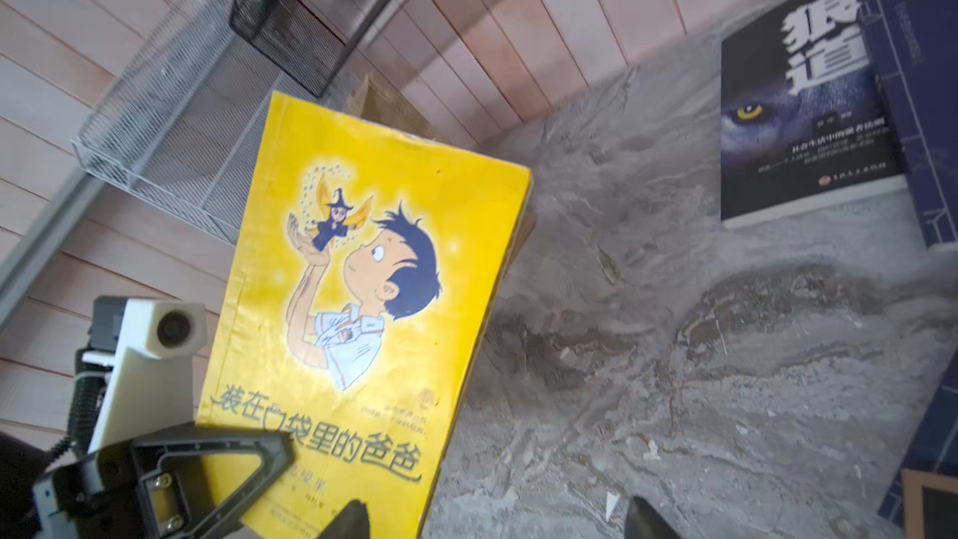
If a robot told to pick up whichever of the black book at [809, 145] or the yellow cartoon-cover book at [380, 224] is on the left grabbed the wrong one, which did it grab?
the black book
If you stood beside the camera facing the same way as the lens, which side is the black book at [809, 145] on, right or left?
right
